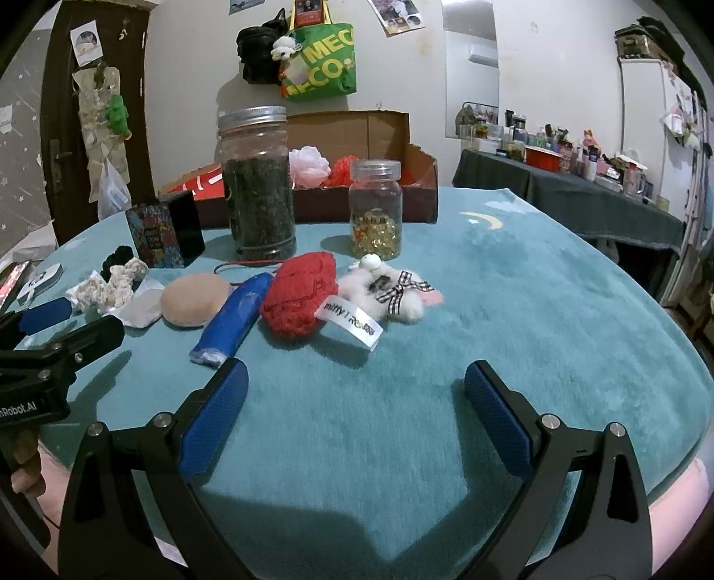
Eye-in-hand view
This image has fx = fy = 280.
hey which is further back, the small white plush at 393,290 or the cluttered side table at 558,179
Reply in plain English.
For the small white plush at 393,290 versus the cluttered side table at 558,179, the deeper object is the cluttered side table.
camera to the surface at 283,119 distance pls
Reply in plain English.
The surface at 283,119 appears at a camera distance of 17.3 cm.
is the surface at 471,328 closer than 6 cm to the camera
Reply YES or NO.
NO.
